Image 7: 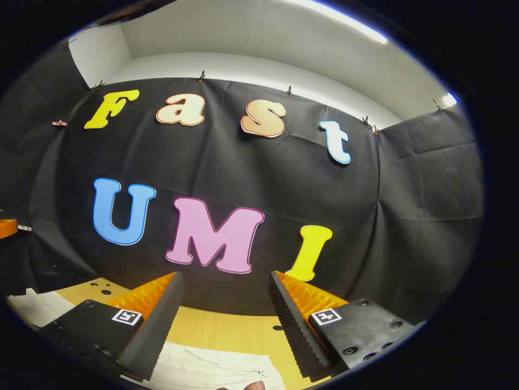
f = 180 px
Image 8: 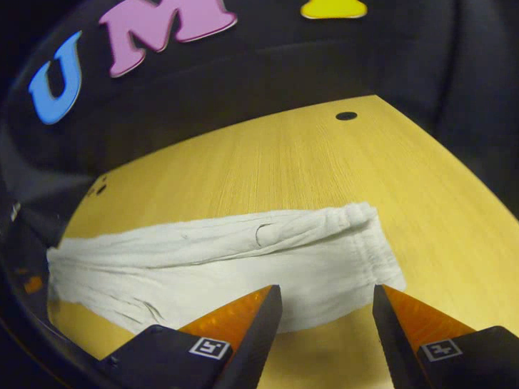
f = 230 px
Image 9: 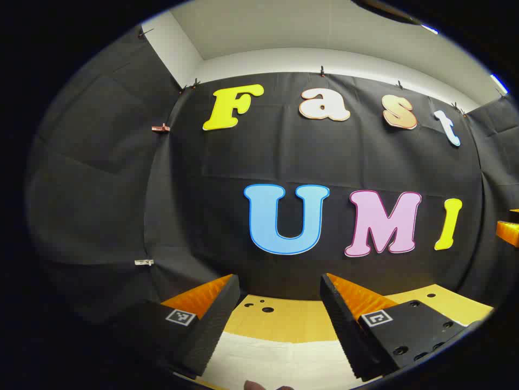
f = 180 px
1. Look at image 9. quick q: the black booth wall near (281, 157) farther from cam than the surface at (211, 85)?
nope
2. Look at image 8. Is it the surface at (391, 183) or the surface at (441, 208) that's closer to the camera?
surface at (441, 208)
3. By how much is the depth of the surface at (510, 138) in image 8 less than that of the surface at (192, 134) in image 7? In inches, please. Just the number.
13.5
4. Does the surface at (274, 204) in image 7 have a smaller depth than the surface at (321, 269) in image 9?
nope
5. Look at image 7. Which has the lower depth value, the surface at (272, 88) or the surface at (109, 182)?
surface at (109, 182)
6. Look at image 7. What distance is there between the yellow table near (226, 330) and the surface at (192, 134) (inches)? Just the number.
38.7
